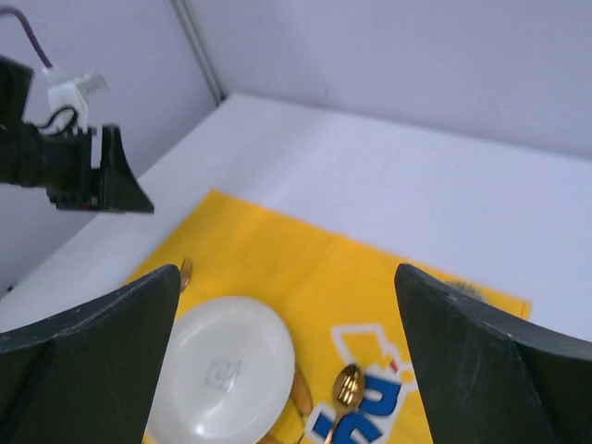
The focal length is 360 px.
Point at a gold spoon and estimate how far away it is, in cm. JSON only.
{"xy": [348, 386], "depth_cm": 39.9}
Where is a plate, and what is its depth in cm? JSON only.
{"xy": [227, 374], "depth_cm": 45.6}
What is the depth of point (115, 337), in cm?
9.5
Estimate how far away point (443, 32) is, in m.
0.536
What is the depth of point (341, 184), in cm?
63.1
